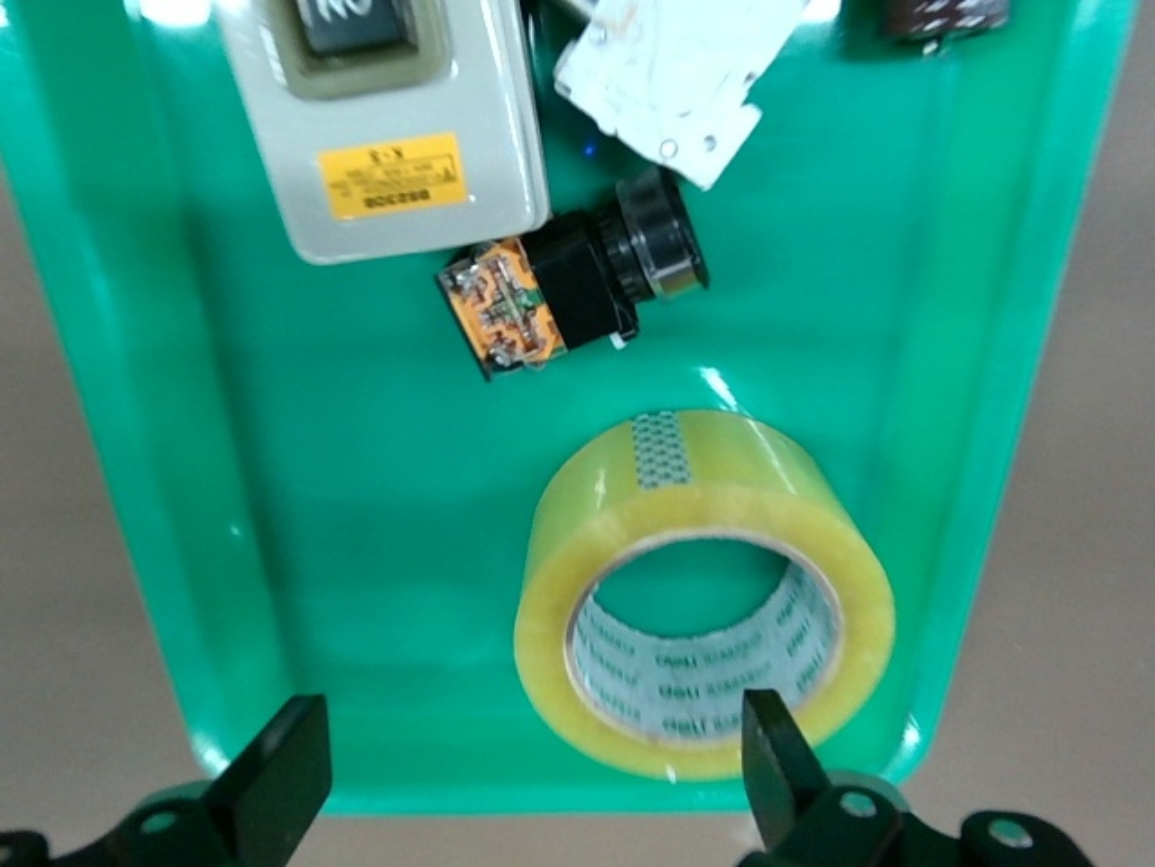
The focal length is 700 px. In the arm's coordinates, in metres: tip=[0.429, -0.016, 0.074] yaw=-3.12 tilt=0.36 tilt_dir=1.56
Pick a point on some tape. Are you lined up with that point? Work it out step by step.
Tape: at (646, 703)
Going straight down, the gripper lands at: (547, 607)
Offset right in the image ≈ 0.031 m
Offset up in the image ≈ -0.054 m
Image right, in the arm's axes = (cos(yaw), sin(yaw)) = (cos(-3.12), sin(-3.12)) = (-1.000, -0.022)
Image up, in the arm's axes = (-sin(yaw), cos(yaw)) = (0.022, -1.000)
Move = offset right × image right + offset up × image up = 0.031 × (-1.000, -0.022) + (-0.054) × (0.022, -1.000) = (-0.032, 0.053) m
Target = tip + move = (0.429, -0.016) + (-0.032, 0.053) = (0.397, 0.037) m
Length of the move = √((-0.032)² + 0.053²) = 0.062 m
Lined up (within 0.02 m)? 0.062 ≥ 0.02, so no
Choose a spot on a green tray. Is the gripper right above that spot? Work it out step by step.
Green tray: at (327, 486)
Going straight down, the gripper lands at: (547, 607)
Offset right in the image ≈ -0.077 m
Offset up in the image ≈ 0.014 m
Image right, in the arm's axes = (cos(yaw), sin(yaw)) = (cos(-3.12), sin(-3.12)) = (-1.000, -0.022)
Image up, in the arm's axes = (-sin(yaw), cos(yaw)) = (0.022, -1.000)
Move = offset right × image right + offset up × image up = -0.077 × (-1.000, -0.022) + 0.014 × (0.022, -1.000) = (0.077, -0.012) m
Target = tip + move = (0.429, -0.016) + (0.077, -0.012) = (0.506, -0.028) m
Length of the move = √(0.077² + (-0.012)²) = 0.078 m
Lined up (within 0.02 m)? 0.078 ≥ 0.02, so no
